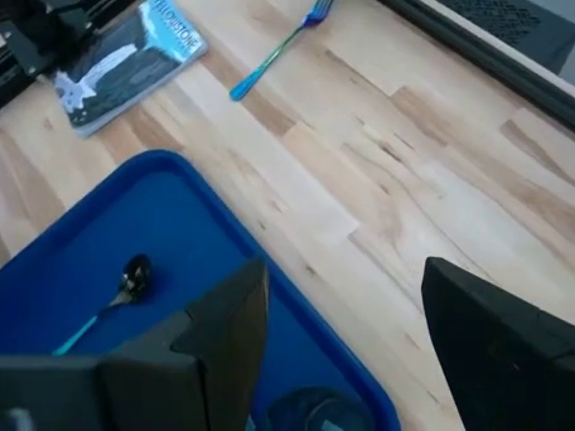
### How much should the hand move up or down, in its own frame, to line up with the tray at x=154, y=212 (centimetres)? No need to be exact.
Down 13cm.

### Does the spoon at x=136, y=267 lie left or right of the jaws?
Left.

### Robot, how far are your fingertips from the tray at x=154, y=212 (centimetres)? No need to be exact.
44cm.

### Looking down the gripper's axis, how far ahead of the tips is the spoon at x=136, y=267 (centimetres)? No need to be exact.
31cm.

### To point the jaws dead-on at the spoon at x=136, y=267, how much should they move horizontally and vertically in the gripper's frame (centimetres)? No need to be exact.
Left 21cm and down 17cm.

